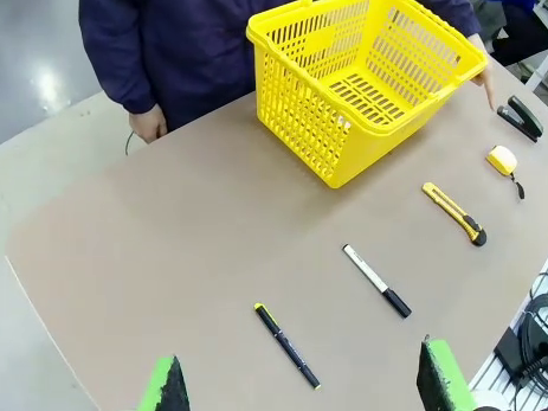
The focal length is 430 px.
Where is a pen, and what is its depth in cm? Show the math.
Position in the image: (287, 345)
Edges: (256, 303), (318, 387)
Apparent size = sqrt((318 - 256)^2 + (387 - 303)^2) = 104 px
Actual size: about 13.4 cm
Depth = focal length * actual size / apparent size = 430 * 13.4 / 104 = 55.4 cm
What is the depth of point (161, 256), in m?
0.565
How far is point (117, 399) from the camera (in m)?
0.463
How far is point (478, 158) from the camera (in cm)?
77.7
